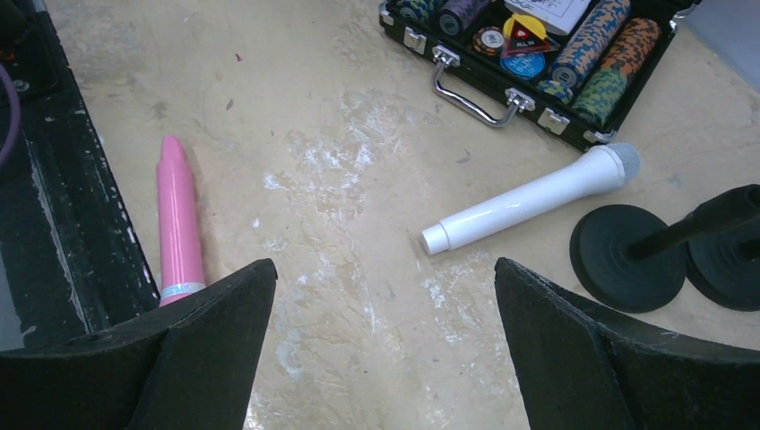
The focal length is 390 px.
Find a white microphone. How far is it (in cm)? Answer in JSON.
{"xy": [529, 199], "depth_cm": 37.2}
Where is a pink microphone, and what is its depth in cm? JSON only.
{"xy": [179, 224], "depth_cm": 35.6}
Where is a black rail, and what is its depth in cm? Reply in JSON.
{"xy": [54, 206], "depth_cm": 38.5}
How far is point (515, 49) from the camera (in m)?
0.443
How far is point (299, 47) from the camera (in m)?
0.472
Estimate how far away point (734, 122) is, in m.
0.453
